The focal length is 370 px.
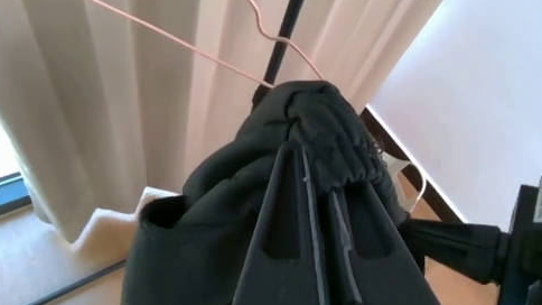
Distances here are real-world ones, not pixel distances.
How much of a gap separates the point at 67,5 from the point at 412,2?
1171 mm

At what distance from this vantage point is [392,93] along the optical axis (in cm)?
166.3

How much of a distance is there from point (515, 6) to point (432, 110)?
0.475 meters

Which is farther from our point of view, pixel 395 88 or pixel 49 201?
pixel 395 88

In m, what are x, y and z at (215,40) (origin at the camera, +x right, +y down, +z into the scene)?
(-0.137, -0.280, 0.930)

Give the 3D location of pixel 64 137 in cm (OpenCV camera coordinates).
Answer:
(-50.2, -3.7, 90.8)

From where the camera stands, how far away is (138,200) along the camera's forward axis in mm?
1262

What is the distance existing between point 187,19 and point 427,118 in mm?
1141

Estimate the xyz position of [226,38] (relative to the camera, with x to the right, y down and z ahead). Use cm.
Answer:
(-11.4, -30.0, 97.4)

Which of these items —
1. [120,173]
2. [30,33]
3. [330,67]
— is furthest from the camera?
[330,67]

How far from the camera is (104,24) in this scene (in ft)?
2.383

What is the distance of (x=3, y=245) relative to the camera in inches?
45.63

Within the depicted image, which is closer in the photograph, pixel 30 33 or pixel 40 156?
pixel 30 33

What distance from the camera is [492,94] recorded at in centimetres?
127.6

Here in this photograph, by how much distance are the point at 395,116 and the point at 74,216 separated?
1.349 metres

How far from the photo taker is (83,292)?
3.691 feet

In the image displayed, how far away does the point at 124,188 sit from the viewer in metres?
1.133

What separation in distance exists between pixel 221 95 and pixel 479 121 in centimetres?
96.5

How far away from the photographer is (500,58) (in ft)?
4.028

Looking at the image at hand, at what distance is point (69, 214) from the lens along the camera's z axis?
3.529 feet

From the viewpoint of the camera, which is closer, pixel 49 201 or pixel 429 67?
pixel 49 201

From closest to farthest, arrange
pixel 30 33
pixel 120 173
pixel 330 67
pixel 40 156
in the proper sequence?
pixel 30 33 → pixel 40 156 → pixel 120 173 → pixel 330 67

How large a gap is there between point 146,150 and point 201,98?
0.900 ft
